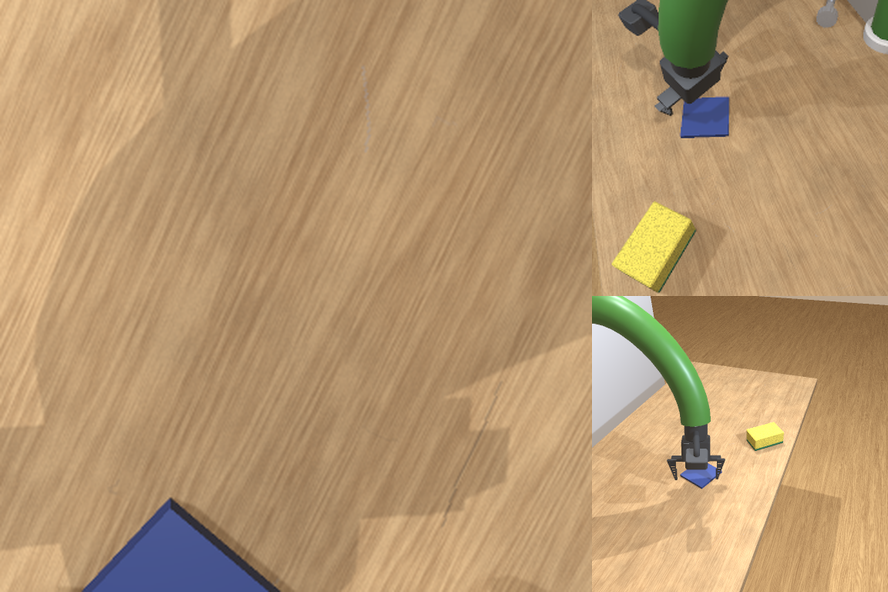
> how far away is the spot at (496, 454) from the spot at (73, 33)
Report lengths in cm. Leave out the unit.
14.0
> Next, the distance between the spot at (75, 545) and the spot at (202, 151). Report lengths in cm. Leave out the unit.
9.7
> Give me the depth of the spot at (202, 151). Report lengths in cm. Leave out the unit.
12.6
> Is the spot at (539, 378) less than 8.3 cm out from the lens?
No
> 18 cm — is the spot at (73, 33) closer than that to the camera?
Yes
